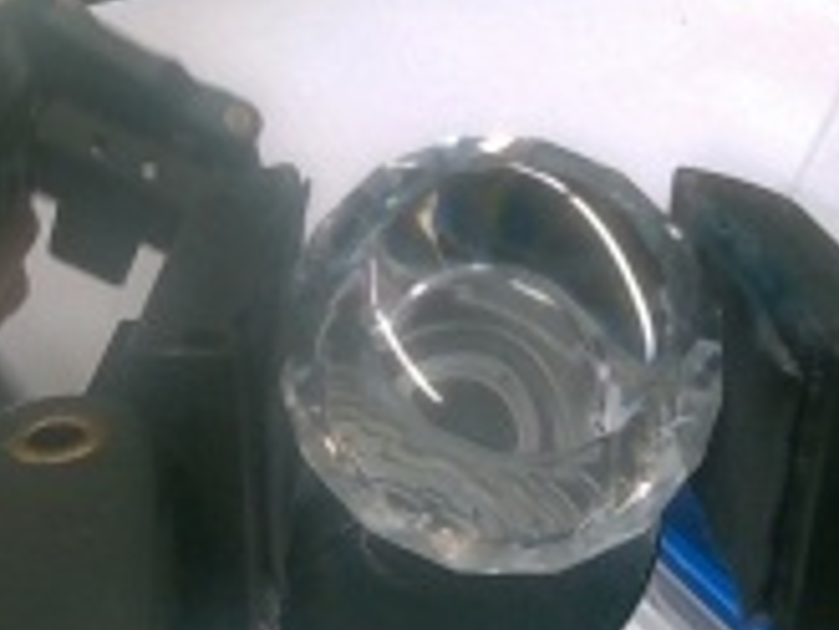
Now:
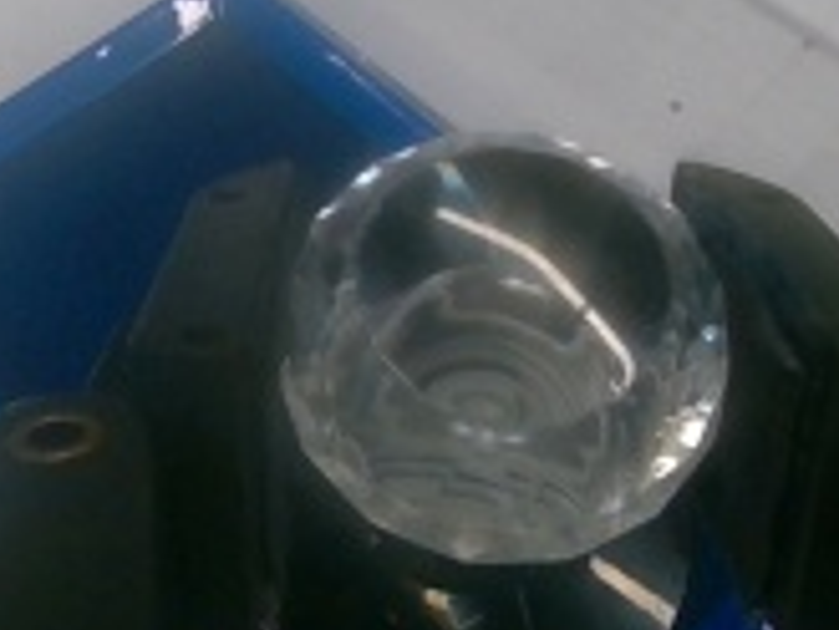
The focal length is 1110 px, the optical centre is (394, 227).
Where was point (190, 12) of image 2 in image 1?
hidden
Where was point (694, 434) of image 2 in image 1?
moved
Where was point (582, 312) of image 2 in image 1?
moved
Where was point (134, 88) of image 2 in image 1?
hidden
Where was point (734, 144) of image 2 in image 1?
out of view
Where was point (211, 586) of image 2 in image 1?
on the gripper
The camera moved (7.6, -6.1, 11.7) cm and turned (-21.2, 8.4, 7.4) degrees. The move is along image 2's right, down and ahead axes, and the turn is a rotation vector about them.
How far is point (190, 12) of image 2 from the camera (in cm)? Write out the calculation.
Match in image 1: hidden, so can't triangulate
Depth ~ 18.3 cm
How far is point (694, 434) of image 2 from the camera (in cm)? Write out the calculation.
Match in image 1: it moved, so can't triangulate
Depth ~ 8.2 cm
